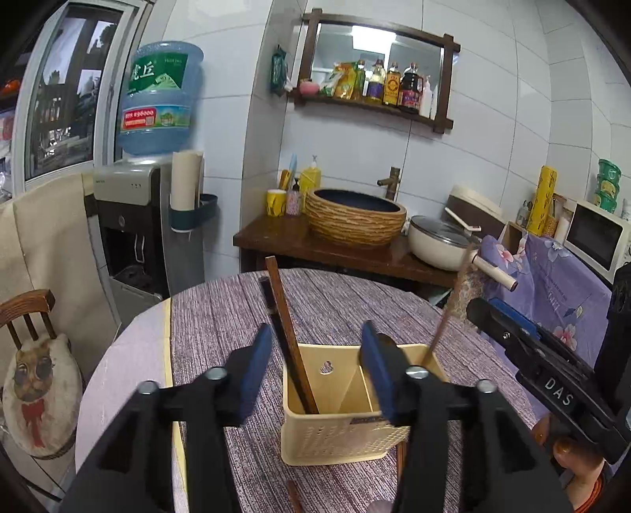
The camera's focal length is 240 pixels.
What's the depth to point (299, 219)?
40.0 in
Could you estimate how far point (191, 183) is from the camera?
22.6 in
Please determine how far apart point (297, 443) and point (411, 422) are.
6.2 in
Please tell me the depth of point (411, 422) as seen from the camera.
2.4 in
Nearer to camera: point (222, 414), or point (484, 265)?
point (222, 414)
